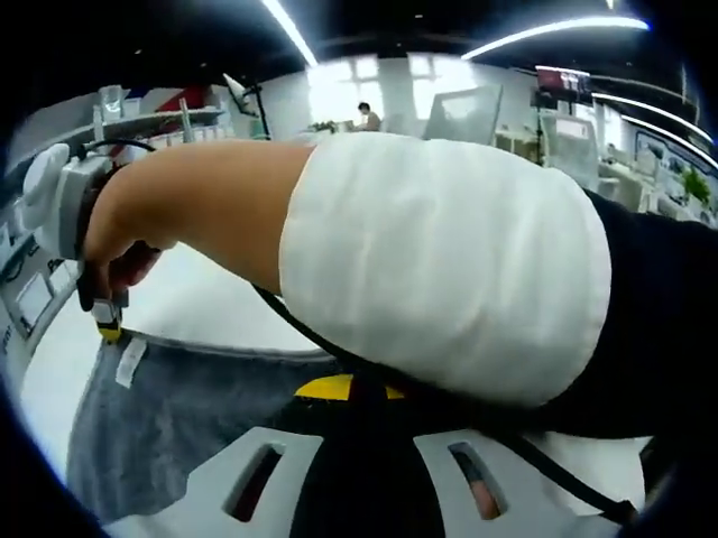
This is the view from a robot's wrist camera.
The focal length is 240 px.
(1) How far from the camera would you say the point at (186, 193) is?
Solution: 8.2 cm
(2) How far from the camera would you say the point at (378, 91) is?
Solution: 411.0 cm
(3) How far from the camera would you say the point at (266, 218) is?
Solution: 8.3 cm
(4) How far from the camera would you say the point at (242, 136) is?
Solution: 403.3 cm
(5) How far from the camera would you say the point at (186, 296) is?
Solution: 22.0 cm
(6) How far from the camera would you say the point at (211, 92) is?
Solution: 277.4 cm
